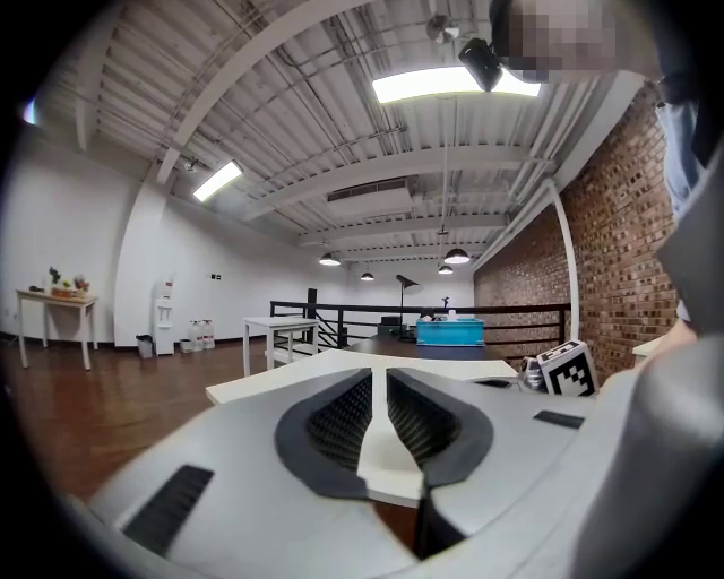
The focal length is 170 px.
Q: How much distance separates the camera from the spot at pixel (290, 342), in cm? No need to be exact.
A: approx. 230 centimeters
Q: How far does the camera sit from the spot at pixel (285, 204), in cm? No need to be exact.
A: approx. 259 centimeters
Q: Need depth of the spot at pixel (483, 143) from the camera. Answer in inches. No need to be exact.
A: approx. 60 inches
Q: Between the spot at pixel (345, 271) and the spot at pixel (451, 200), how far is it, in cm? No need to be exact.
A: approx. 372 centimeters
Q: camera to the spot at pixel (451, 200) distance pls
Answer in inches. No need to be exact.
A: approx. 110 inches
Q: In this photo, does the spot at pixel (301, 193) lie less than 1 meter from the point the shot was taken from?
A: no
